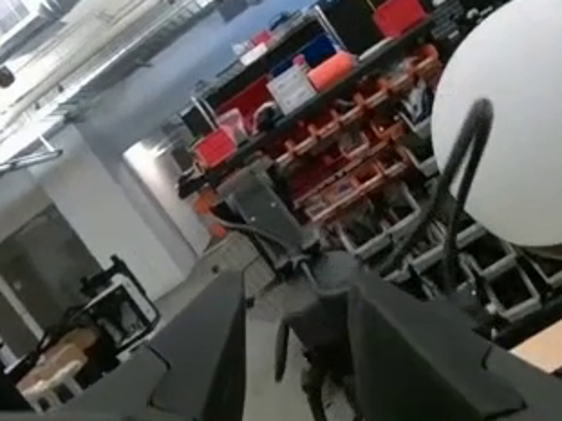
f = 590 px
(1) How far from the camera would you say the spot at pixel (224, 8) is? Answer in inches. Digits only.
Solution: 202.3
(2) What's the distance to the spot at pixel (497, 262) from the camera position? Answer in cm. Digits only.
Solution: 222.5
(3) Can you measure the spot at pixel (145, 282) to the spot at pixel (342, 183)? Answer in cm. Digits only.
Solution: 353.4
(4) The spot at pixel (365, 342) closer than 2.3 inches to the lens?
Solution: No.
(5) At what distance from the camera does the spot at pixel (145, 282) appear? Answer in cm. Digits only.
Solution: 539.0
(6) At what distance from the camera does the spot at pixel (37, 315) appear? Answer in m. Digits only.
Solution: 5.225
